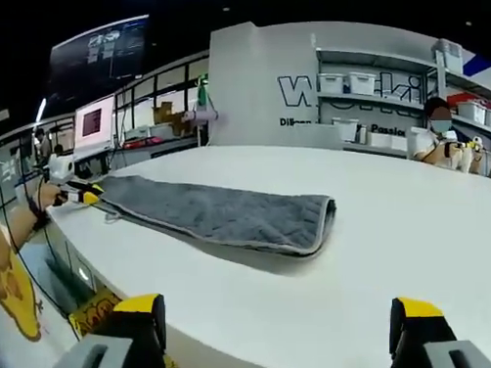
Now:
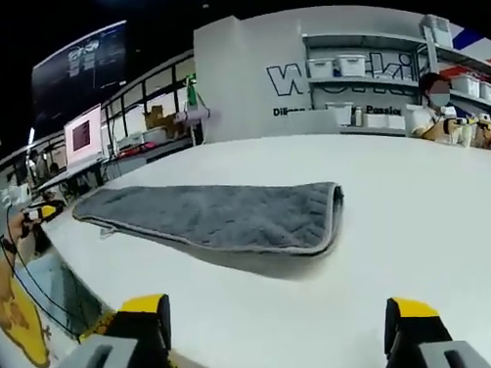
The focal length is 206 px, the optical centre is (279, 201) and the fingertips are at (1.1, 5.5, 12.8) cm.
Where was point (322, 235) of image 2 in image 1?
[313, 240]
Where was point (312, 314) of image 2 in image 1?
[298, 305]
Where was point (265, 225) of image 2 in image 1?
[263, 226]
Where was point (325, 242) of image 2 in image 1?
[315, 246]
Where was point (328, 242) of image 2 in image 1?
[318, 246]
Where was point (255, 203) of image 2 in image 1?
[255, 206]
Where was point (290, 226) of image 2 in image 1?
[286, 230]
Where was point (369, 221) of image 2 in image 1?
[357, 233]
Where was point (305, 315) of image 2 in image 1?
[292, 306]
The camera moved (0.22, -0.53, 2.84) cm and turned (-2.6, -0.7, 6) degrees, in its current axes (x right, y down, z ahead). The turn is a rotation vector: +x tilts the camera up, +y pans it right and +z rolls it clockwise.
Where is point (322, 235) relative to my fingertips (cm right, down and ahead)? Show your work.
Match in image 1: (313, 240)
Lens distortion: small
Corrected for the turn = (313, 240) rotated by (2.6, 0.7, -6) degrees = (319, 227)
Shift in y = 227 - 235 = -8 px, too small to triangulate
Depth: about 21.2 cm
Right of the camera = (x - centre x) * depth / focal length = (322 - 279) * 21.2 / 206 = 4.4 cm
Down from the camera = (y - centre y) * depth / focal length = (235 - 201) * 21.2 / 206 = 3.5 cm
From the fingertips = (right, down, depth) - fingertips = (4.4, 3.5, 21.2) - (1.1, 5.5, 12.8) = (3.3, -2.0, 8.4) cm
Between the fingers? no
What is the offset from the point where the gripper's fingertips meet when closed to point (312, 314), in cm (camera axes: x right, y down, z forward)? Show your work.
Match in image 1: (298, 305)
Lens distortion: too large to triangulate
Depth: about 14.2 cm
Right of the camera: about 2.6 cm
Down from the camera: about 8.8 cm
From the fingertips = (right, down, depth) - fingertips = (2.6, 8.8, 14.2) - (1.1, 5.5, 12.8) = (1.5, 3.3, 1.4) cm
Between the fingers? no
